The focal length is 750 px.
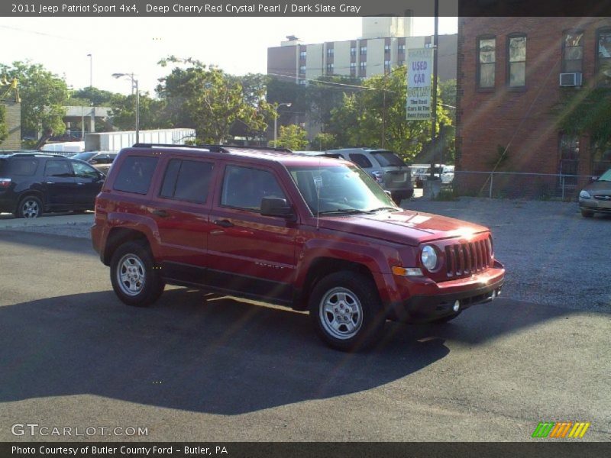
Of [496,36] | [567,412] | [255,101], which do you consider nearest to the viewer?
[567,412]

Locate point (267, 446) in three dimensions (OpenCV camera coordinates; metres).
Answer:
(-0.25, 1.45, 4.98)

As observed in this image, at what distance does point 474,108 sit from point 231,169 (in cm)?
2595

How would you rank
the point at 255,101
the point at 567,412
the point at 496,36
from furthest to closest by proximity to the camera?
1. the point at 255,101
2. the point at 496,36
3. the point at 567,412

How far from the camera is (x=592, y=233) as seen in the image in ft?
57.2

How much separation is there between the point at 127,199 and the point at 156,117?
68.7m

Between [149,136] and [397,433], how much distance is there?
50746 mm

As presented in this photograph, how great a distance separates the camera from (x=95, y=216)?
9523mm

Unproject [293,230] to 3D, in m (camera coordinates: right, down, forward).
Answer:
(-0.12, 0.02, 7.61)

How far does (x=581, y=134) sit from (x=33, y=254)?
19.6 m

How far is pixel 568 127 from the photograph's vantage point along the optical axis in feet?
85.2

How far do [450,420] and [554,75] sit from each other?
2769 cm

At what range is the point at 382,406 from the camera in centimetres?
579

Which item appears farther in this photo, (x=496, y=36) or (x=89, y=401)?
(x=496, y=36)

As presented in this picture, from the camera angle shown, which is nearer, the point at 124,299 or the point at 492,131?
the point at 124,299

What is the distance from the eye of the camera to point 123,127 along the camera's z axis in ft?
261

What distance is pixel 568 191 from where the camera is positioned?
2877cm

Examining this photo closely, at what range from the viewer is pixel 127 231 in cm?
920

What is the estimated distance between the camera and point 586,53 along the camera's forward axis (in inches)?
1175

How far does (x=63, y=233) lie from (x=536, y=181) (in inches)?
793

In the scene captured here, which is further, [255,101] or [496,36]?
[255,101]

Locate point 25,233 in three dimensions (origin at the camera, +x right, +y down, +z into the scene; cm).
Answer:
(-637, 11, 1700)

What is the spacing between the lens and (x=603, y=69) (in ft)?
92.9
